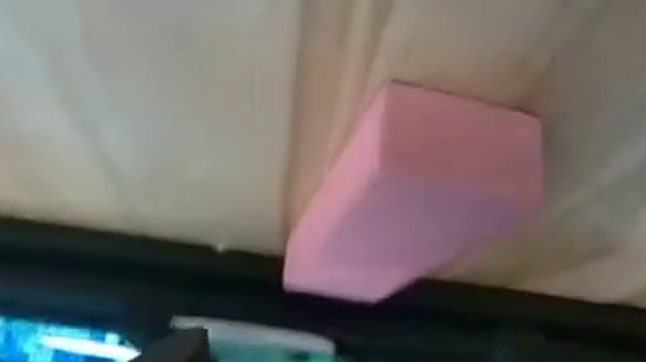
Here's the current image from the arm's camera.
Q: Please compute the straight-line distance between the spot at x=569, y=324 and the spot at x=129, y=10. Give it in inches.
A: 6.9 inches.
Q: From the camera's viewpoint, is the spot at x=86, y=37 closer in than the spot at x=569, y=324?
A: Yes.
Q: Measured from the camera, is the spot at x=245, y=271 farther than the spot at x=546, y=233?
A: Yes.
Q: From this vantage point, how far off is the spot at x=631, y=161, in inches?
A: 4.7 inches.
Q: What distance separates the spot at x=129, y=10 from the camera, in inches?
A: 3.7 inches.
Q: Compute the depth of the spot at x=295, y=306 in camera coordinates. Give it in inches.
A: 7.7 inches.
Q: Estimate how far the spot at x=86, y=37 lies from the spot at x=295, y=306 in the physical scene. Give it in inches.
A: 4.6 inches.
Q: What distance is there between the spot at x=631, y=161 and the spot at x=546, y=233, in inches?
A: 1.6 inches.
